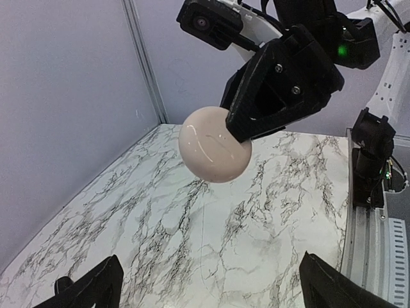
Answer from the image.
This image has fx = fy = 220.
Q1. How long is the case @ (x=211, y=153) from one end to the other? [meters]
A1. 0.048 meters

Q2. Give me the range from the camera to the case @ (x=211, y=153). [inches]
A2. 4.9 inches

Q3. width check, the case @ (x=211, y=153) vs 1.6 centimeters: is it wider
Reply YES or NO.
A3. YES

